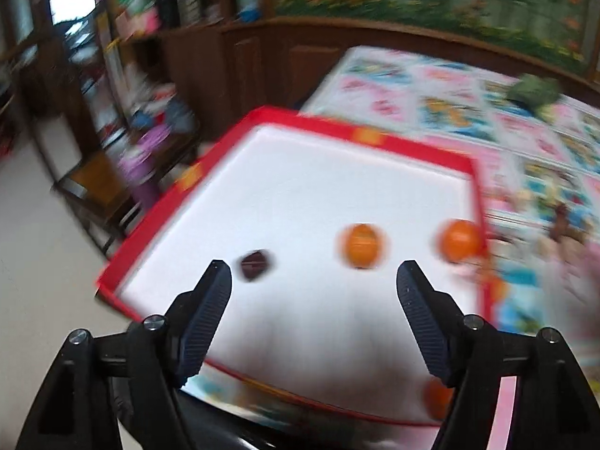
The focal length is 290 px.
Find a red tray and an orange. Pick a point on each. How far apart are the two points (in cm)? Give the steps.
Red tray: at (416, 147), depth: about 30.0 cm
Orange: at (363, 240), depth: about 19.6 cm
Gap in the image plane: about 11.1 cm
Depth gap = 30.0 - 19.6 = 10.4 cm
Straight-line distance = sqrt(gap in the image plane^2 + depth gap^2) = sqrt(11.1^2 + 10.4^2) = 15.2 cm
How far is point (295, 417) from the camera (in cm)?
13.3
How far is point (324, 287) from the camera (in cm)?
19.6
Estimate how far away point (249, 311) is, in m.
0.179
